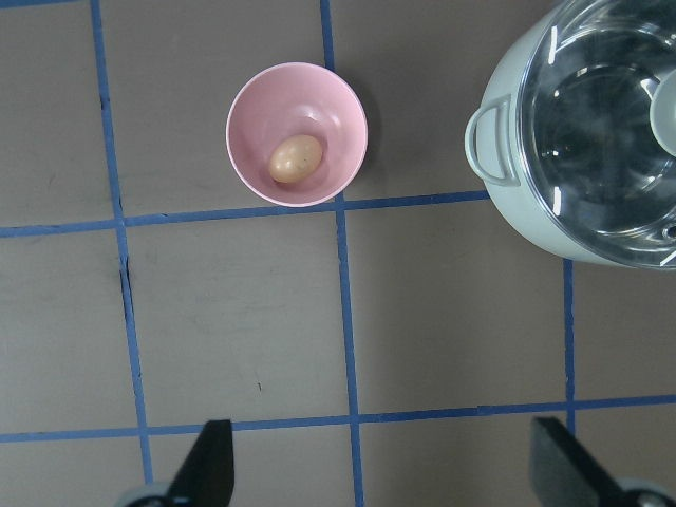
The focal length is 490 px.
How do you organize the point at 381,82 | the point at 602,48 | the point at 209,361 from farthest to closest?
the point at 209,361, the point at 381,82, the point at 602,48

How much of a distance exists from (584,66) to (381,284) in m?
0.287

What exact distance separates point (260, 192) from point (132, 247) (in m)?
0.172

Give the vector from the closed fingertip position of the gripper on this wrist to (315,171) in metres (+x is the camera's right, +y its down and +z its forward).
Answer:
(-0.040, -0.142, 0.342)

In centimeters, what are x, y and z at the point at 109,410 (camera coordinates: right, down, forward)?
(-26.3, 17.8, 55.1)

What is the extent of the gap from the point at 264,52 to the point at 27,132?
0.881 feet

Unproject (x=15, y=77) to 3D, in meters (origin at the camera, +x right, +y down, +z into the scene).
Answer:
(-0.348, -0.186, 0.516)

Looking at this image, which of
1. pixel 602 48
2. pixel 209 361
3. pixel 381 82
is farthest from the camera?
pixel 209 361

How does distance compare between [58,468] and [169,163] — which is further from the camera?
[58,468]

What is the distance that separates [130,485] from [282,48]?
0.516 m

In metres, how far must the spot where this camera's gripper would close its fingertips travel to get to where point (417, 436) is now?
0.417

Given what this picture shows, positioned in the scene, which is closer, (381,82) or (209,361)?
(381,82)

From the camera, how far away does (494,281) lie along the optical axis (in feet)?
1.720

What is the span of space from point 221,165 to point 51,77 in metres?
0.202

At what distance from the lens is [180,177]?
0.522 metres

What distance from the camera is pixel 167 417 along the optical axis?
0.550 metres

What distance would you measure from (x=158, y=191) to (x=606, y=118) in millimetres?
458

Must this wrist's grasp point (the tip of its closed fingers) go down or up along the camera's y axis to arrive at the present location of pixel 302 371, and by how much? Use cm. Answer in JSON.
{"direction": "down", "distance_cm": 7.3}

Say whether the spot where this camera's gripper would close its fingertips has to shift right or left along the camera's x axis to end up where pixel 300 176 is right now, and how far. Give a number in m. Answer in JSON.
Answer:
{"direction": "left", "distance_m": 0.054}

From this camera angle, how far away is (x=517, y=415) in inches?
21.20

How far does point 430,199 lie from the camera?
517 mm

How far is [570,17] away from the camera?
14.84 inches

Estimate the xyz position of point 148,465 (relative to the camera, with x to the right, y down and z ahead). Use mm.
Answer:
(-222, 243, 556)

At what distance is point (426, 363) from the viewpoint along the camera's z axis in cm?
53.5

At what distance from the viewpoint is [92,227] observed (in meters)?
0.530

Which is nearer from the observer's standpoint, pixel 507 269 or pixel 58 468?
pixel 507 269

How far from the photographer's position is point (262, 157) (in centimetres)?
50.3
